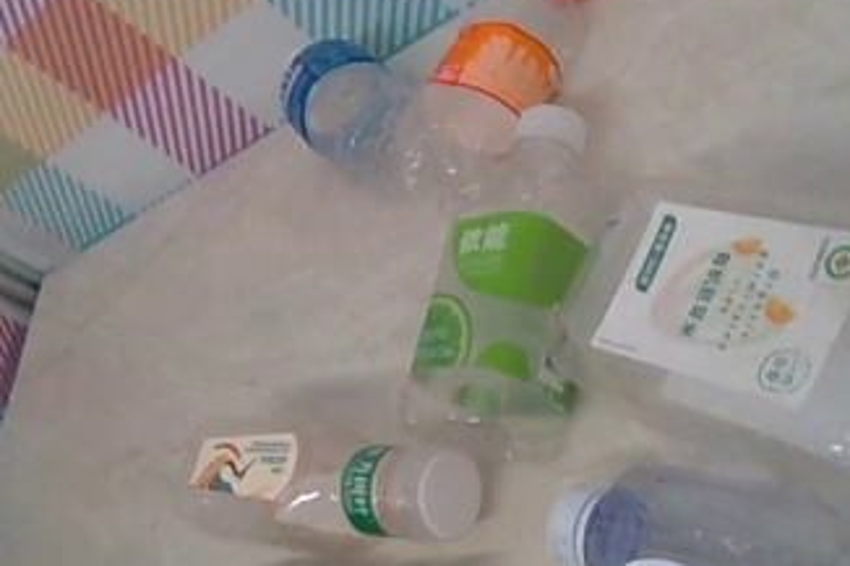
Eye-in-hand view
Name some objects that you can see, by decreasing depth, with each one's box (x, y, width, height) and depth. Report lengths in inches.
large clear plastic bottle: [282, 39, 130, 146]; 22.8 in
large clear plastic bottle: [175, 423, 307, 127]; 17.9 in
large clear plastic bottle: [402, 104, 198, 355]; 16.2 in

